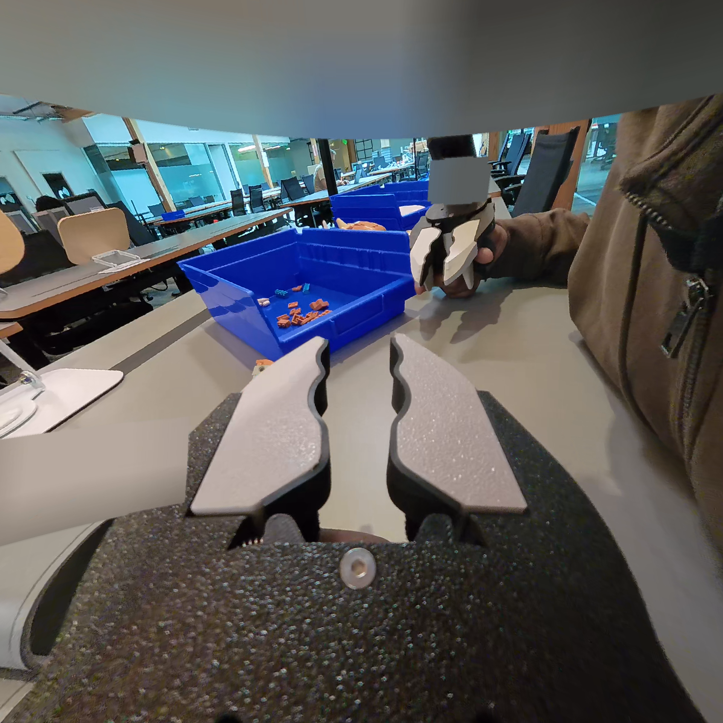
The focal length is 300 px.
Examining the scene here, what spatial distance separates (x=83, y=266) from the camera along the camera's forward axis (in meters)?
1.859

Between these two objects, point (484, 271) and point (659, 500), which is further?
point (484, 271)

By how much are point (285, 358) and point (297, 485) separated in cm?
5.4

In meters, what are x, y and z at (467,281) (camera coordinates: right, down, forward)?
(0.120, -0.091, 0.342)

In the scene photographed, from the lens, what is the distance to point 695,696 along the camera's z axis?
112 mm

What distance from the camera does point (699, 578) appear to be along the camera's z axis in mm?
140

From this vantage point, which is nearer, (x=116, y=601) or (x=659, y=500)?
(x=116, y=601)

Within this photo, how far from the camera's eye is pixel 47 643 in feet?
0.532

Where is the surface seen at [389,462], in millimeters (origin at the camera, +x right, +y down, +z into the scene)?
(7, 25, 76)

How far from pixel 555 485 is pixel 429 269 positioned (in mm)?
333

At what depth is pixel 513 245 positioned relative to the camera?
409 millimetres

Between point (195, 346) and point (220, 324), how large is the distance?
0.058m

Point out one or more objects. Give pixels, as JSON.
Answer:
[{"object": "small sub-build", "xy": [263, 365]}]

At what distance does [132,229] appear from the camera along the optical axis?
2.734 metres

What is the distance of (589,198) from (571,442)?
4.951 m

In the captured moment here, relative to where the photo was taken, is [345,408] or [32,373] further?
[32,373]

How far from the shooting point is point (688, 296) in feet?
0.482

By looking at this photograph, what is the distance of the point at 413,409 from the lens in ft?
0.288
